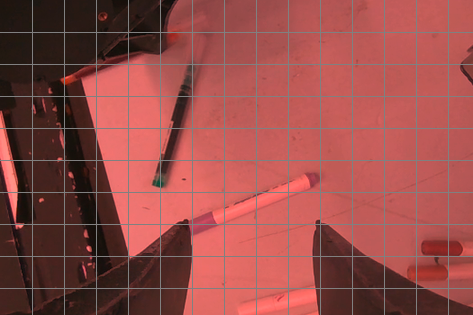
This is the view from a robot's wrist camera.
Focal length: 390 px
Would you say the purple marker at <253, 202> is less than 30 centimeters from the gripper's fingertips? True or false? True
